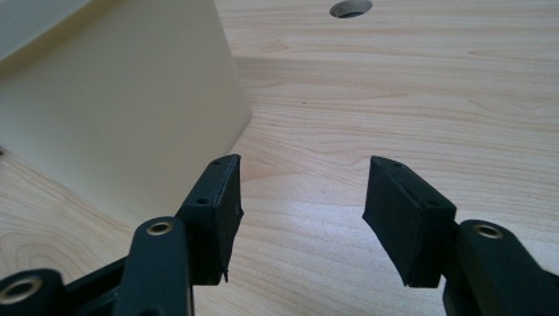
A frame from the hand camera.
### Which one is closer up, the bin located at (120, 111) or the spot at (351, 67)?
the bin located at (120, 111)

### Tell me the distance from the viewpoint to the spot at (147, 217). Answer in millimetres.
about 188 millimetres

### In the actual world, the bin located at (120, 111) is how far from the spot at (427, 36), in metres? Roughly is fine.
about 0.27 metres

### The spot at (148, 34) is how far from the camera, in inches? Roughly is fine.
about 6 inches

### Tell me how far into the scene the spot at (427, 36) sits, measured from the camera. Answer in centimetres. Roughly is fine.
about 27 centimetres

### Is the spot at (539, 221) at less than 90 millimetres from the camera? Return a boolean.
false

